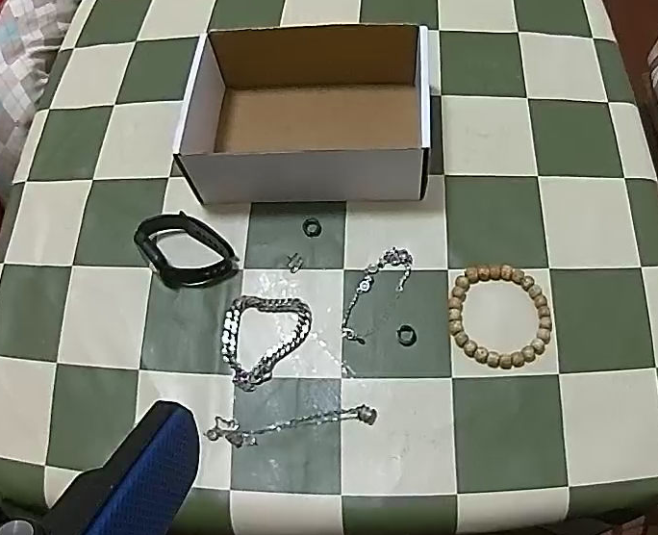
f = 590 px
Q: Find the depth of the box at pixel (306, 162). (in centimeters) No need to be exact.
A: Somewhere near 40 cm.
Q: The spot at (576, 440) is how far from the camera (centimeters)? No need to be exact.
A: About 36 cm from the camera.
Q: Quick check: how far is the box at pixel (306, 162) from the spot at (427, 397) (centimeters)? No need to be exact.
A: My estimate is 18 cm.
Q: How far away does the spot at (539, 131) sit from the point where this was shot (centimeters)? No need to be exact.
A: Somewhere near 46 cm.
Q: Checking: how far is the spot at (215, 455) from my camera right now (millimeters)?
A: That's 389 mm.
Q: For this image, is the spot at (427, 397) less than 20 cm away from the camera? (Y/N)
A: N
